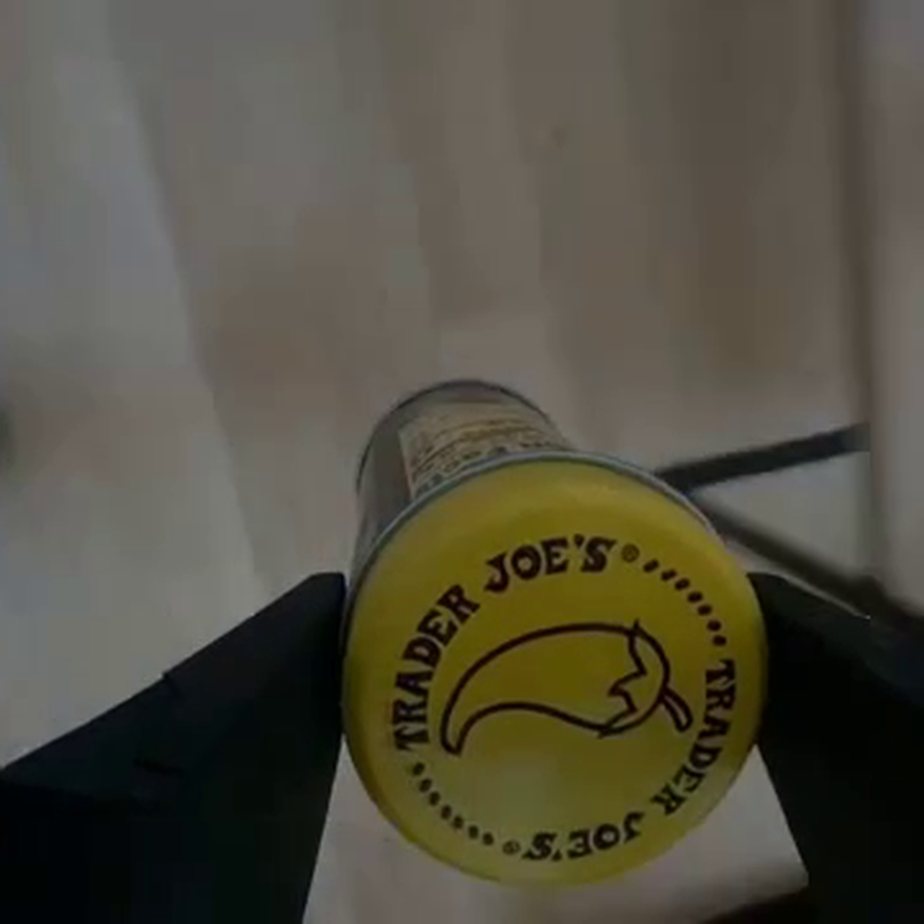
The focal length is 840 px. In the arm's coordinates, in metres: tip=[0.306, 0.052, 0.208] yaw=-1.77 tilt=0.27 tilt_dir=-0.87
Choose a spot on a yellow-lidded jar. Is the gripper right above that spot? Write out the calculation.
Yellow-lidded jar: pixel (555, 666)
Going straight down, the gripper lands at: (546, 608)
Gap right in the image ≈ -0.005 m
Gap up in the image ≈ 0.001 m
Image right, in the arm's axes = (cos(yaw), sin(yaw)) = (cos(-1.77), sin(-1.77)) = (-0.198, -0.980)
Image up, in the arm's axes = (-sin(yaw), cos(yaw)) = (0.980, -0.198)
Move = gap right × image right + gap up × image up = -0.005 × (-0.198, -0.980) + 0.001 × (0.980, -0.198) = (0.002, 0.005) m
New position = tip + move = (0.306, 0.052) + (0.002, 0.005) = (0.308, 0.057) m
Distance to move = √(0.002² + 0.005²) = 0.005 m
Lined up (within 0.02 m)? 0.005 < 0.02, so yes
